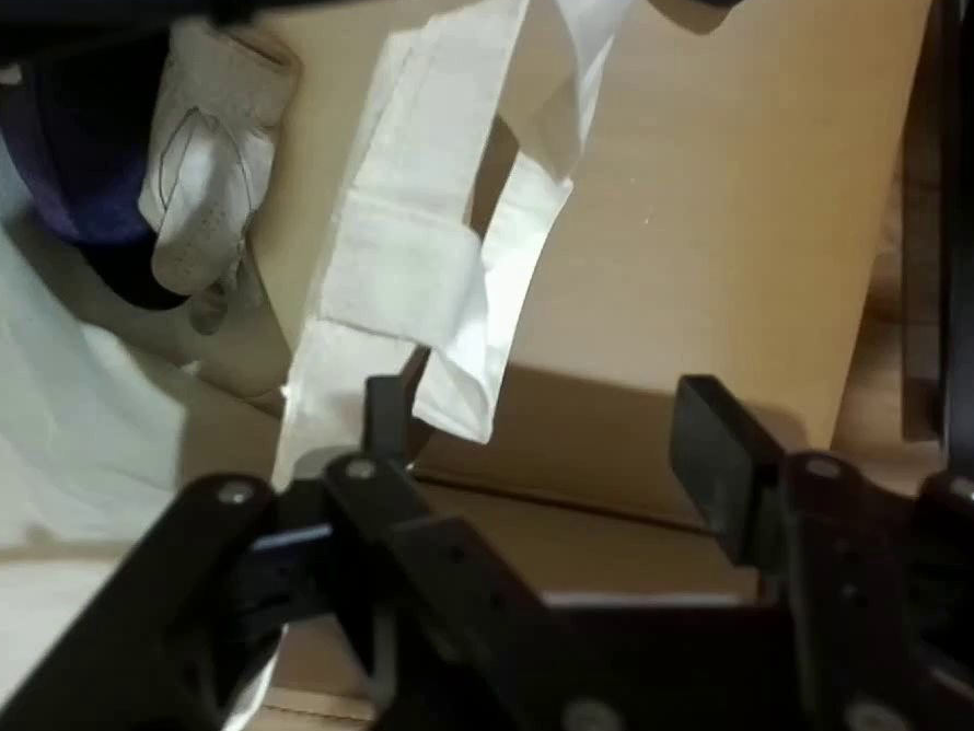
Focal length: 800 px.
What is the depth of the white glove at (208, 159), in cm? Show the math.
Real span ≈ 5.6 cm
Edge pixels: (149, 146), (271, 174)
Apparent span = √((271 − 149)² + (174 − 146)²) = 125 px
Distance = focal length × real span / apparent span = 800 × 5.6 / 125 = 35.8 cm
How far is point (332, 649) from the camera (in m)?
0.269
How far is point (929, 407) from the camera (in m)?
0.479
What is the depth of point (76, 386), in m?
0.386
